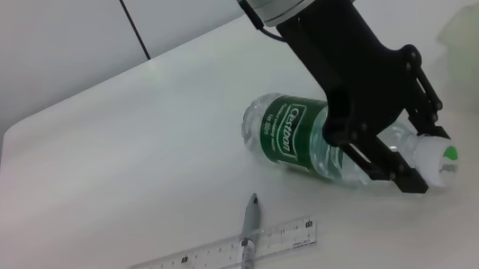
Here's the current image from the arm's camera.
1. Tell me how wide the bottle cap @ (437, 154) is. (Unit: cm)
3.0cm.
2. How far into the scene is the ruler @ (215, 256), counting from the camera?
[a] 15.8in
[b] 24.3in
a
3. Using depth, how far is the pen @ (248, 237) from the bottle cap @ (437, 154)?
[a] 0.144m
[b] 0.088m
a
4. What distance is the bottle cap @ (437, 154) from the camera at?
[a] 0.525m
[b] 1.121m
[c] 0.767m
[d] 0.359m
d
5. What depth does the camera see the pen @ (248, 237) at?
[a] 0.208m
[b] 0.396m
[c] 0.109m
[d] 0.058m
b
